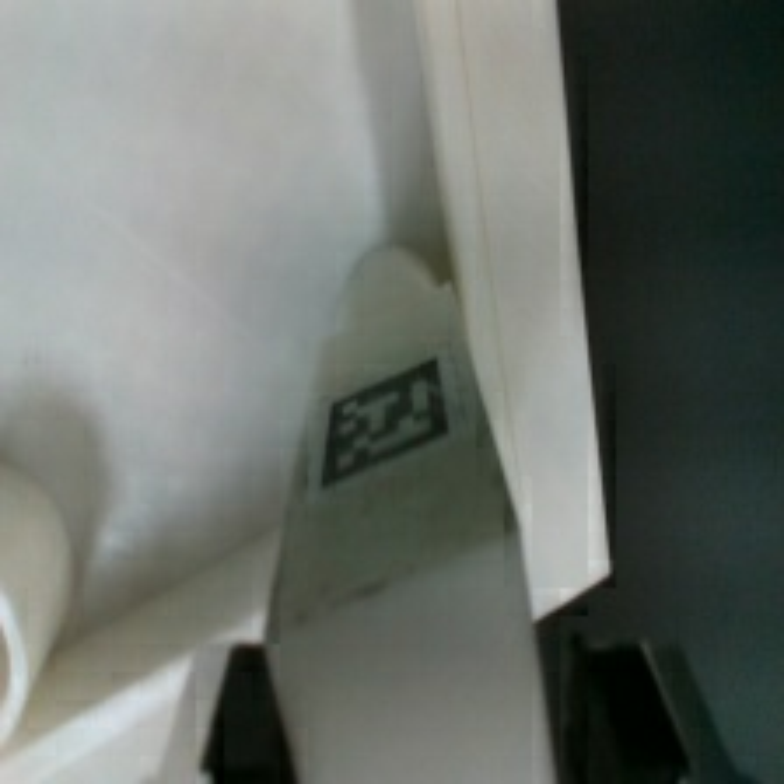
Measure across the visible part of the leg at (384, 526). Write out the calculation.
Actual size ≈ 2.8 cm
Opposite edges: (286, 541), (507, 509)
Size in the image = √((507 − 286)² + (541 − 509)²) = 223 px
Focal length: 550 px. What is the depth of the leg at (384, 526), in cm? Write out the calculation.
Depth = focal length × actual size ÷ size in the image = 550 × 2.8 ÷ 223 = 6.9 cm
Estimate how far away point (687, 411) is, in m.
0.169
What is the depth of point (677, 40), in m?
0.147
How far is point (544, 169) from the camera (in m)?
0.124
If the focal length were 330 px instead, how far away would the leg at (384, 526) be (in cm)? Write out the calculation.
Depth = focal length × actual size ÷ size in the image = 330 × 2.8 ÷ 223 = 4.1 cm
